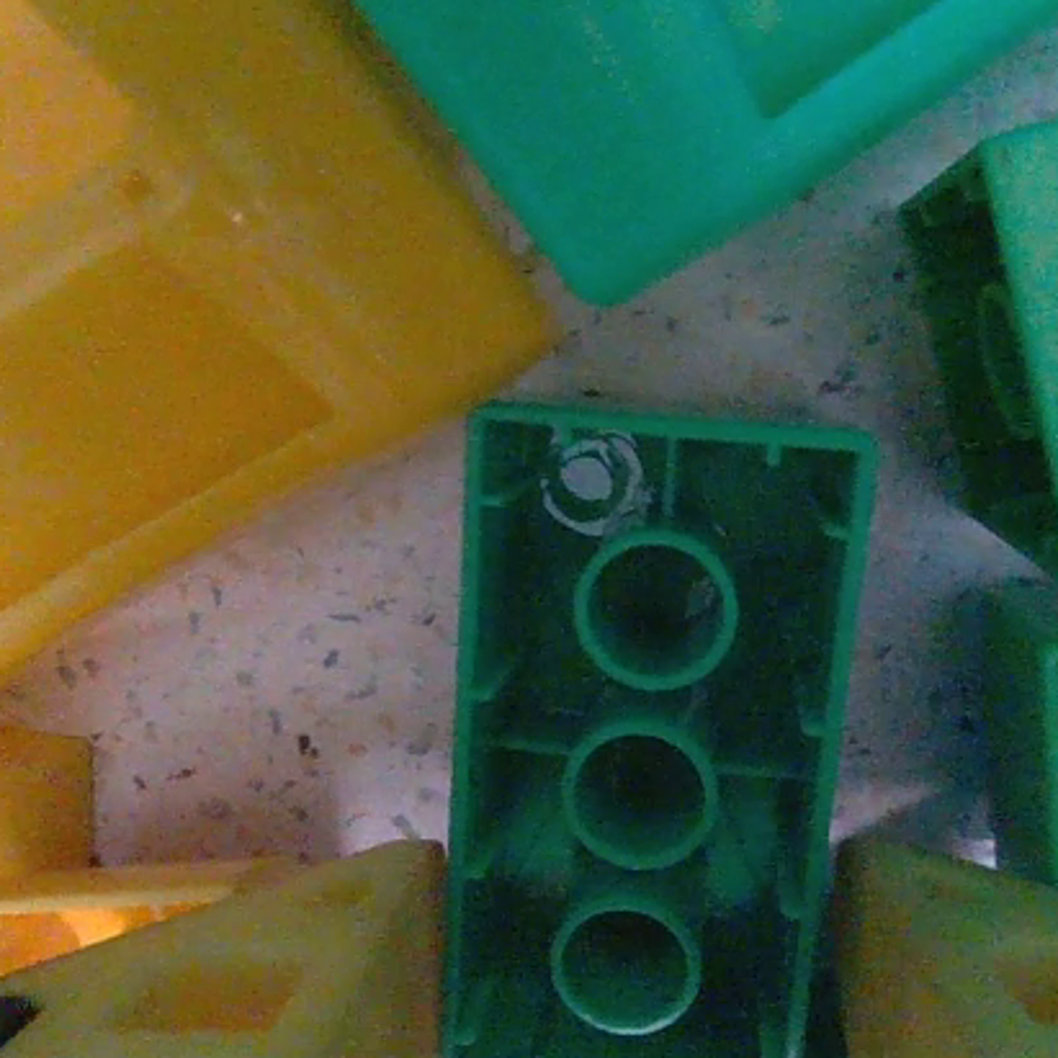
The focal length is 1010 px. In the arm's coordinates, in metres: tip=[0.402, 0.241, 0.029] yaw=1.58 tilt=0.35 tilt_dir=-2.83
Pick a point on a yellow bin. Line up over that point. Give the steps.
Yellow bin: pixel (135, 279)
Where the gripper would land: (641, 894)
Gap right in the picture ≈ -0.026 m
Gap up in the picture ≈ 0.052 m
Picture right, in the arm's axes = (cos(yaw), sin(yaw)) = (cos(1.58), sin(1.58)) = (-0.009, 1.000)
Picture up, in the arm's axes = (-sin(yaw), cos(yaw)) = (-1.000, -0.009)
Move = gap right × picture right + gap up × picture up = -0.026 × (-0.009, 1.000) + 0.052 × (-1.000, -0.009) = (-0.052, -0.026) m
Target = tip + move = (0.402, 0.241) + (-0.052, -0.026) = (0.350, 0.215) m
Distance to move = √((-0.052)² + (-0.026)²) = 0.058 m
Already lined up (within 0.02 m)? 0.058 ≥ 0.02, so no
